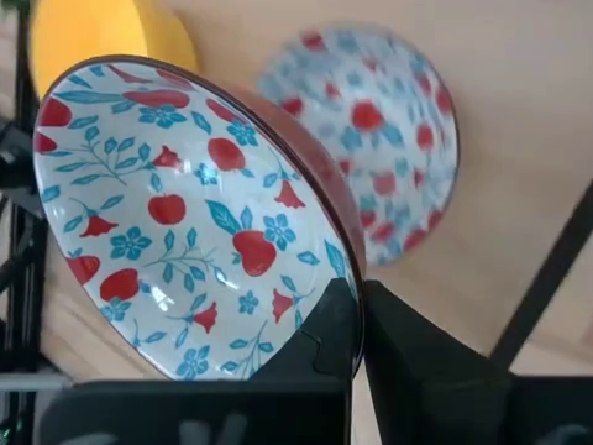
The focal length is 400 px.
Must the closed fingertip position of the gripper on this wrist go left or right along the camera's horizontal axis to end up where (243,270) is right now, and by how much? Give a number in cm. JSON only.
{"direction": "left", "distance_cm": 3.7}

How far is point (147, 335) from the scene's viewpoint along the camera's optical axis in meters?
0.158

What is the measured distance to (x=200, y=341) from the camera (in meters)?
0.158

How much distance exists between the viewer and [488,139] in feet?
0.699

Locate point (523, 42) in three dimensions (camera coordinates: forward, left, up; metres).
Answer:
(0.197, -0.116, 0.092)

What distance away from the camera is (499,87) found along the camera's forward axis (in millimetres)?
206

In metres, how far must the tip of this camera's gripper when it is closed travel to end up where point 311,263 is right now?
0.037

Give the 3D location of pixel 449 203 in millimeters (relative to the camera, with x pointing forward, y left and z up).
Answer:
(229, -89, 11)

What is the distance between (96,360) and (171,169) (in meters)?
0.674

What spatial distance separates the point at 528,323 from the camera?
21.9 cm

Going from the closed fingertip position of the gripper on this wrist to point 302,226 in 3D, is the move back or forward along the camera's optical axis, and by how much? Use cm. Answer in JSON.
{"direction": "forward", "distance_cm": 3.4}

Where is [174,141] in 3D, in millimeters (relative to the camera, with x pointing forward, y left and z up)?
(148, 44, 29)

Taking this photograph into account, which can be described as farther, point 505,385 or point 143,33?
point 143,33

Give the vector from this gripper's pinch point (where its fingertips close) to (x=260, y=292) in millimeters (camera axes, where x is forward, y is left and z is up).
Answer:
(51, 31, -8)

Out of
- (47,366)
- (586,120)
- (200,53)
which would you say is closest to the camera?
(586,120)

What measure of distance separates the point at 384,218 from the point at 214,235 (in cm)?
11.6

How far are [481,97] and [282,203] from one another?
0.454 ft

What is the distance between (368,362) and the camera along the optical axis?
0.090m

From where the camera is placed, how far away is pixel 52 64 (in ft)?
0.980

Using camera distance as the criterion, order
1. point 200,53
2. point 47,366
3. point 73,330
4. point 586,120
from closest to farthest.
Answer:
point 586,120 < point 200,53 < point 73,330 < point 47,366

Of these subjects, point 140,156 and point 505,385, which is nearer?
point 505,385

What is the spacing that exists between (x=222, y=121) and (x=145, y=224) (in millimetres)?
59

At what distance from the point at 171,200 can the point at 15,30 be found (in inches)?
26.19

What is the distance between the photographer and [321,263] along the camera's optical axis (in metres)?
0.140

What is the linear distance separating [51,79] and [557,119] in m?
0.333

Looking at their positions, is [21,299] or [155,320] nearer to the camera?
[155,320]

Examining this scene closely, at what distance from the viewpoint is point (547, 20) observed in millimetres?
190
